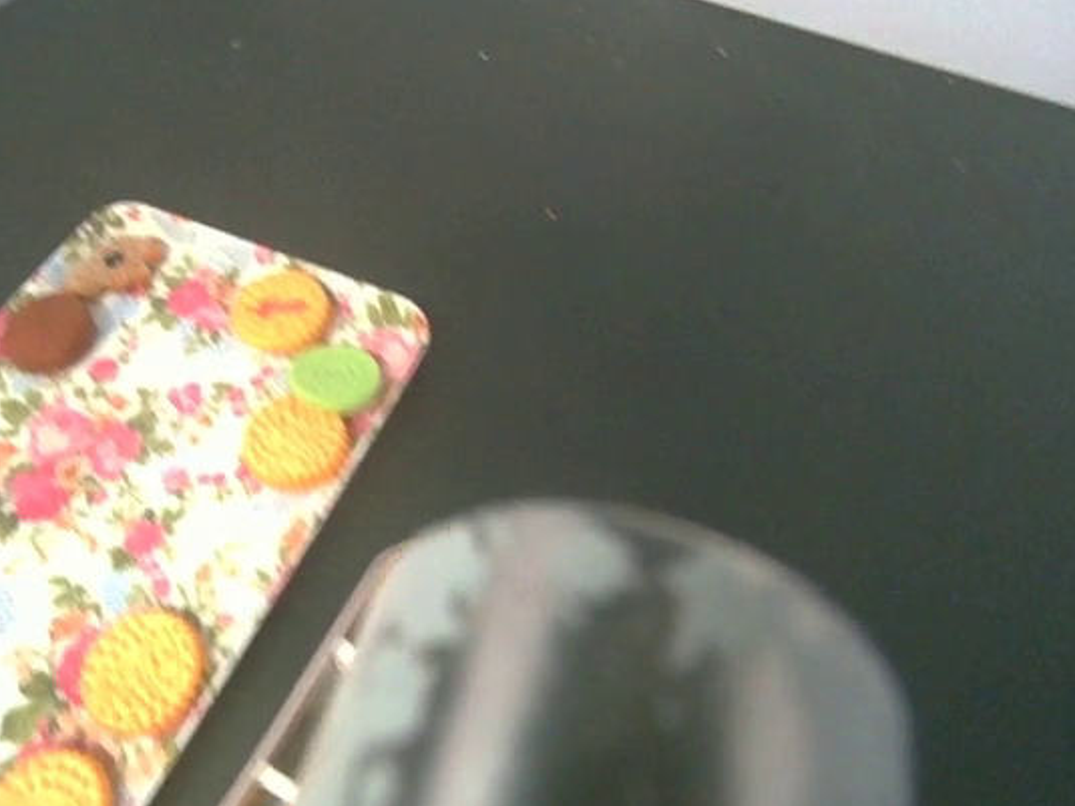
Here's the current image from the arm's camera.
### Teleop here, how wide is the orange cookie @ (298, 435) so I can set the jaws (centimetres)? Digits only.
4.8

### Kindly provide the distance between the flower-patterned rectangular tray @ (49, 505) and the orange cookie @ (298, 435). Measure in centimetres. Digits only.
11.8

